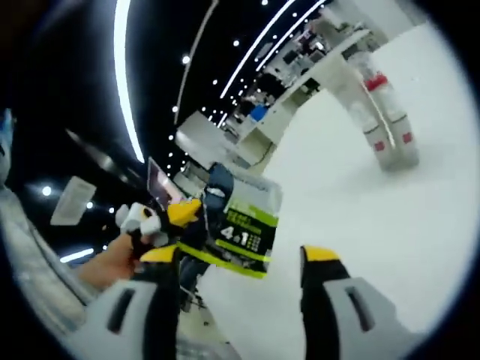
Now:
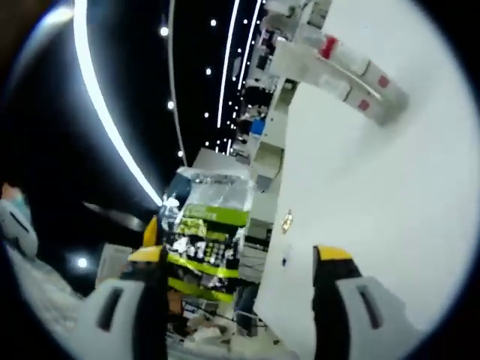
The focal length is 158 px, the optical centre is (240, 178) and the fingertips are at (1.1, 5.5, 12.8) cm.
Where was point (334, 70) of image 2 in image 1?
[369, 103]
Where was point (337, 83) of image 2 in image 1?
[366, 116]
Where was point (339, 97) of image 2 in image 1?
[362, 128]
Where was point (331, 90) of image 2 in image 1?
[357, 118]
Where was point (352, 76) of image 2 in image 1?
[381, 117]
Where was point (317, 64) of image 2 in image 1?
[358, 90]
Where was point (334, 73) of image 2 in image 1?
[368, 106]
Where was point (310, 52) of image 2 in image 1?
[356, 77]
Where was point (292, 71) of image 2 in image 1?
[331, 84]
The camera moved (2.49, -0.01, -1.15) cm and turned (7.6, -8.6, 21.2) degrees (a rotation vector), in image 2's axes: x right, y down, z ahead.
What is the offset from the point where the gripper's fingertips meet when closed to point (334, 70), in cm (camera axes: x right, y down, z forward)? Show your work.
In image 1: (369, 103)
Lens distortion: too large to triangulate
Estimated depth ≈ 14.0 cm
Right of the camera ≈ 12.2 cm
Down from the camera ≈ -14.1 cm
Offset = (right, down, depth) - fingertips = (12.2, -14.1, 14.0) - (1.1, 5.5, 12.8) = (11.1, -19.6, 1.2) cm
If I closed now, would that point be between the fingertips? no
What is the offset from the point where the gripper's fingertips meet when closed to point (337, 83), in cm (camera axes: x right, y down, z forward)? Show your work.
In image 1: (366, 116)
Lens distortion: too large to triangulate
Estimated depth ≈ 14.4 cm
Right of the camera ≈ 12.3 cm
Down from the camera ≈ -12.1 cm
Offset = (right, down, depth) - fingertips = (12.3, -12.1, 14.4) - (1.1, 5.5, 12.8) = (11.2, -17.6, 1.6) cm
If I closed now, would that point be between the fingertips? no
